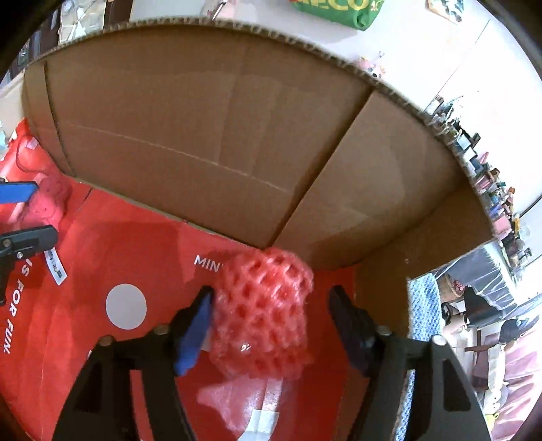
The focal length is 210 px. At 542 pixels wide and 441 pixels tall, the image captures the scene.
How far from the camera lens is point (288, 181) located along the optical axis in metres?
0.101

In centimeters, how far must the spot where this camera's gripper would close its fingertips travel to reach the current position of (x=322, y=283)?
5.0

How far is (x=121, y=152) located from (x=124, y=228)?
59 millimetres

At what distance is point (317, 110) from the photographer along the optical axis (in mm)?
68

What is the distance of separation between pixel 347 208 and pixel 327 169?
1.08 inches

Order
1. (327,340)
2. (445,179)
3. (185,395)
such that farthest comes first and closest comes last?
(327,340), (185,395), (445,179)

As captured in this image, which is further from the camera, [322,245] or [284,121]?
[322,245]

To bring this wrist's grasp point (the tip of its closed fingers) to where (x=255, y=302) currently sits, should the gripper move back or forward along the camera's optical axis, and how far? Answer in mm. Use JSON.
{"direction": "back", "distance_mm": 38}

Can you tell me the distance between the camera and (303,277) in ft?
0.333

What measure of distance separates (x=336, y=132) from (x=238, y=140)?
43 millimetres

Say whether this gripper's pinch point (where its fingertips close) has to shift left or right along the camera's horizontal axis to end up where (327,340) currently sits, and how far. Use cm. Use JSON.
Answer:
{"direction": "right", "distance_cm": 3.8}

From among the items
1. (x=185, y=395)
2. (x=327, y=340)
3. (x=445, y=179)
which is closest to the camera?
(x=445, y=179)

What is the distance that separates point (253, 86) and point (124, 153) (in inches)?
3.79

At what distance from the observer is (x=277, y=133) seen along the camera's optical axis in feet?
0.263

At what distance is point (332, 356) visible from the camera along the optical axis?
0.397 ft

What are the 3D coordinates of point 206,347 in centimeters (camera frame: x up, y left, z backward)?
(-7.1, 4.1, -11.4)

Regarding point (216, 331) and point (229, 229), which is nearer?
point (216, 331)

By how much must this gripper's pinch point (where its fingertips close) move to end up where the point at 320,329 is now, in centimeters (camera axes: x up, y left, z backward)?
(-3.2, -3.5, -0.9)

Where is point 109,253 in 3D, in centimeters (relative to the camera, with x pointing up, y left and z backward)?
(-1.3, 12.0, -11.8)

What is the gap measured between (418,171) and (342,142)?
3.9 cm

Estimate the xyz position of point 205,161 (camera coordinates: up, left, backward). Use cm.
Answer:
(3.9, 3.5, -10.0)

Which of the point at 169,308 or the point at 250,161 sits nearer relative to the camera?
the point at 250,161

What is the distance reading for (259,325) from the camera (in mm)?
88

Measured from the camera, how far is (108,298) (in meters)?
0.105

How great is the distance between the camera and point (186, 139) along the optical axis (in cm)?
9.0

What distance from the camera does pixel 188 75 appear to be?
2.42 inches

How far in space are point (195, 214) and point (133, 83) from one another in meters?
0.098
